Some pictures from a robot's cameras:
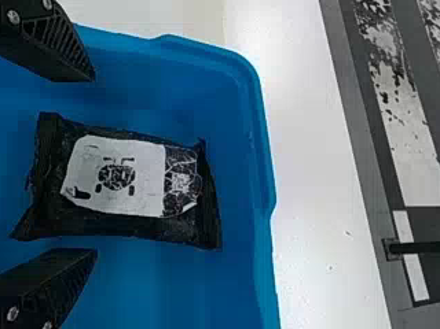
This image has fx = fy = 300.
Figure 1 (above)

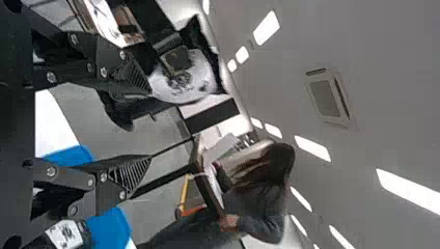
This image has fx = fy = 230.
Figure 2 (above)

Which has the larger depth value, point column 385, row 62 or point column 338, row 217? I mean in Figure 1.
point column 385, row 62

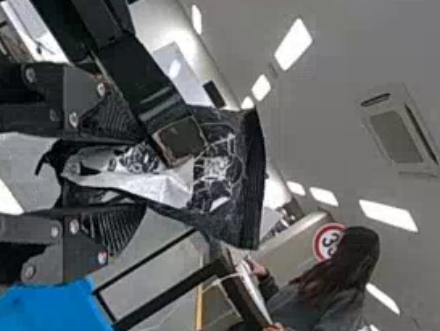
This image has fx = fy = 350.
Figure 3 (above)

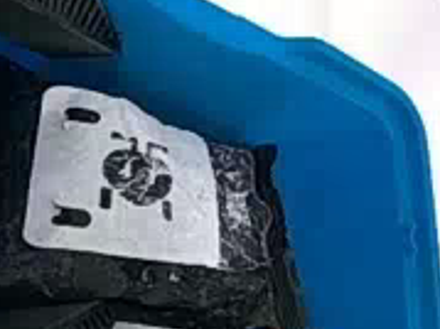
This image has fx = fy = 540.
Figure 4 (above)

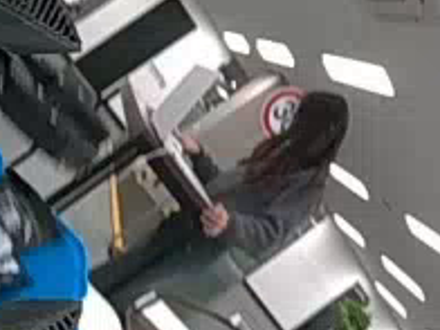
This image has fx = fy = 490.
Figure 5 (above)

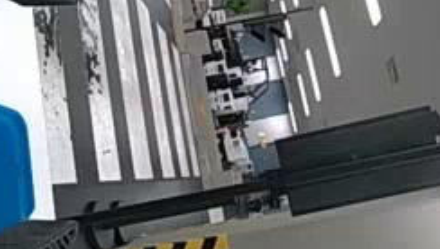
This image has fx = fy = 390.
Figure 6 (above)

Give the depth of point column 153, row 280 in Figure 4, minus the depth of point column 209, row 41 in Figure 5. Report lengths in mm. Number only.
-8533

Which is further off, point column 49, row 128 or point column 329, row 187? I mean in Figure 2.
point column 329, row 187

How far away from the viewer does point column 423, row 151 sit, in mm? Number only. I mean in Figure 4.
238

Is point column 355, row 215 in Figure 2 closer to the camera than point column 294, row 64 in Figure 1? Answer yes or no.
no

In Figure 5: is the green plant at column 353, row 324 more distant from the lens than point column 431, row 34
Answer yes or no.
yes

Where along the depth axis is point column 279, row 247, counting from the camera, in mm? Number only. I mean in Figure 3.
6802

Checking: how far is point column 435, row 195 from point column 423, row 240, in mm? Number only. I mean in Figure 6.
301

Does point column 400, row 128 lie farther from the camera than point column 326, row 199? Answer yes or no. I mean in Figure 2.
no

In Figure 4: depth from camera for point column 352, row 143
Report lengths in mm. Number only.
252

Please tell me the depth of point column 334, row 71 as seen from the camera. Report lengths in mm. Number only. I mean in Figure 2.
2797

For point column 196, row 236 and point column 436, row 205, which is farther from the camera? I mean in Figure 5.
point column 436, row 205

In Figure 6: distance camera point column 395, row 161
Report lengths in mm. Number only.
1568

